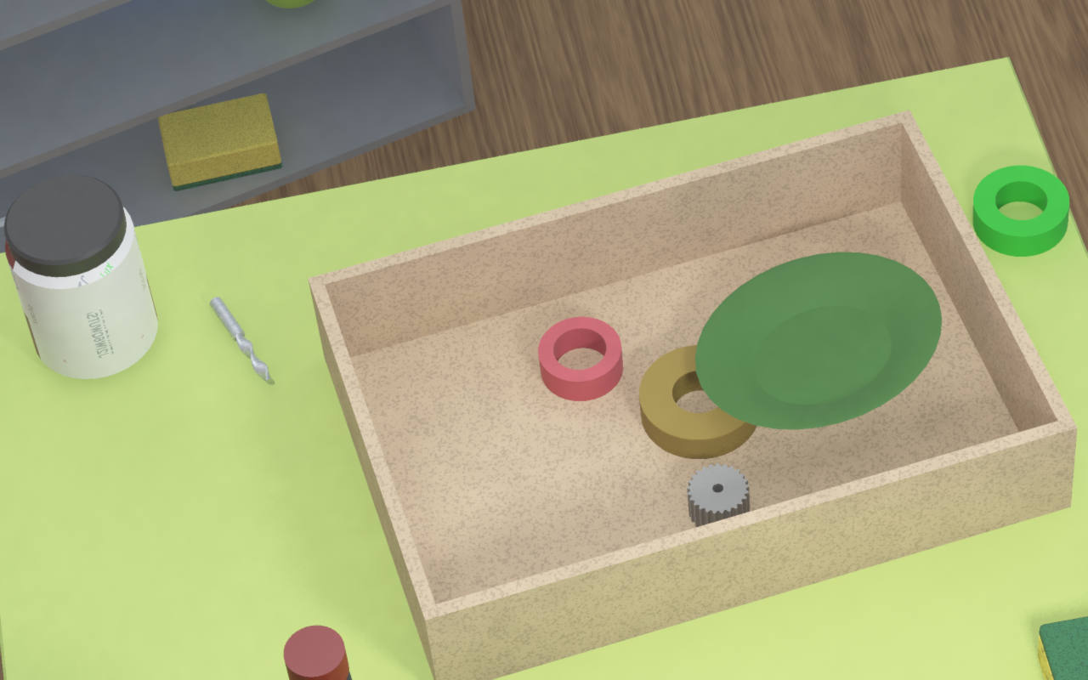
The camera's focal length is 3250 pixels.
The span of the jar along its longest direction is 0.13 m.
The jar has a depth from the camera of 1.91 m.
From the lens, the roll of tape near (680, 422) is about 1.90 m away.
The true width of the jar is 0.08 m.
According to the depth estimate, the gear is 1.86 m from the camera.
